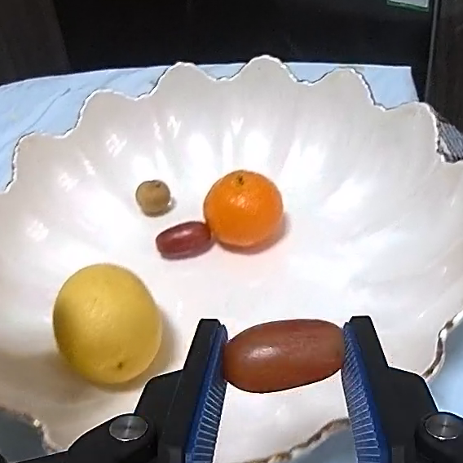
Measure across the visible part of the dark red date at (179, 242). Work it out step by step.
Real size ≈ 3.3 cm
Opposite edges: (157, 250), (210, 232)
Apparent size = √((210 − 157)² + (250 − 232)²) = 56 px
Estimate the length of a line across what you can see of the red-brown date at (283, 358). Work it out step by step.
Real size ≈ 1.7 cm
Opposite edges: (279, 320), (287, 390)
Apparent size = √((287 − 279)² + (390 − 320)²) = 70 px
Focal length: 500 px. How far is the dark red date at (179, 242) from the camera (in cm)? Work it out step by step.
Depth = focal length × real size / apparent size = 500 × 3.3 / 56 = 29.5 cm
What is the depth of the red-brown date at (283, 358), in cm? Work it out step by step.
Depth = focal length × real size / apparent size = 500 × 1.7 / 70 = 12.1 cm
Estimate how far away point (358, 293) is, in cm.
26.8
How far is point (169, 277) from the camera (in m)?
0.29
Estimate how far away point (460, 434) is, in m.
0.07
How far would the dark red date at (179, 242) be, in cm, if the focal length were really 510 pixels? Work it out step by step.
Depth = focal length × real size / apparent size = 510 × 3.3 / 56 = 30.1 cm
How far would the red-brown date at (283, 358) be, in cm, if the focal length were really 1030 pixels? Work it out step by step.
Depth = focal length × real size / apparent size = 1030 × 1.7 / 70 = 25.0 cm
